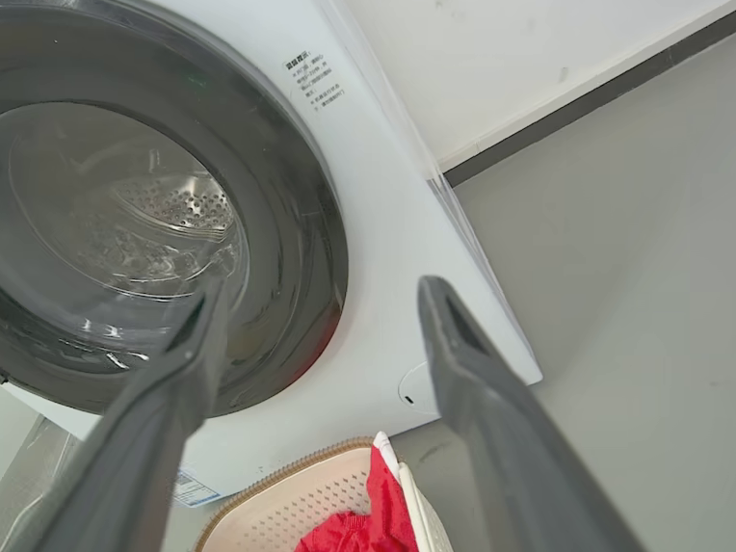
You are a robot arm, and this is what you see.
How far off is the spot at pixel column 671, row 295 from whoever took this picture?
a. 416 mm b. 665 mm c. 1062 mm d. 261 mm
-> b. 665 mm
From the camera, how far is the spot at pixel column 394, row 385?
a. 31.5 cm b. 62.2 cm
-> b. 62.2 cm
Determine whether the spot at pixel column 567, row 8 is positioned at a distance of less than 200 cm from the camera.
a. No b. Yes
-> b. Yes
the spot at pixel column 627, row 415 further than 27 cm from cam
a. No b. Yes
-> b. Yes
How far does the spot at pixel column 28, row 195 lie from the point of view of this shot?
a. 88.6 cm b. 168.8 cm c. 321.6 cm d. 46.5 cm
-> d. 46.5 cm
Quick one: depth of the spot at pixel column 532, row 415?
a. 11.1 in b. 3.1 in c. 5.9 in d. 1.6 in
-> b. 3.1 in
